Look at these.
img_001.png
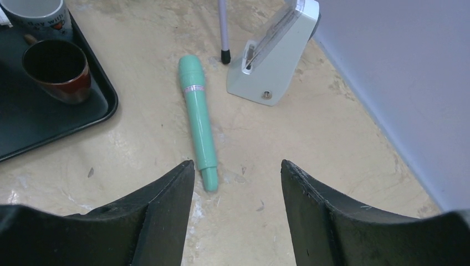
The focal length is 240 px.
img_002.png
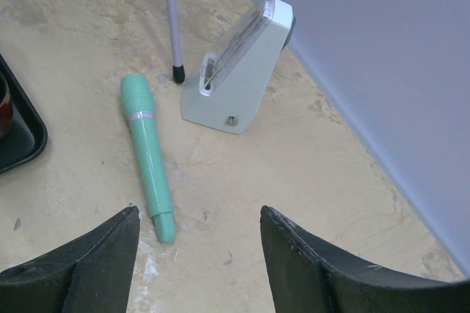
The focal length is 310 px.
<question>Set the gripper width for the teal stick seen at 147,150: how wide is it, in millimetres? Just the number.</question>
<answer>33</answer>
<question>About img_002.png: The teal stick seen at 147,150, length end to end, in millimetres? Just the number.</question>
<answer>234</answer>
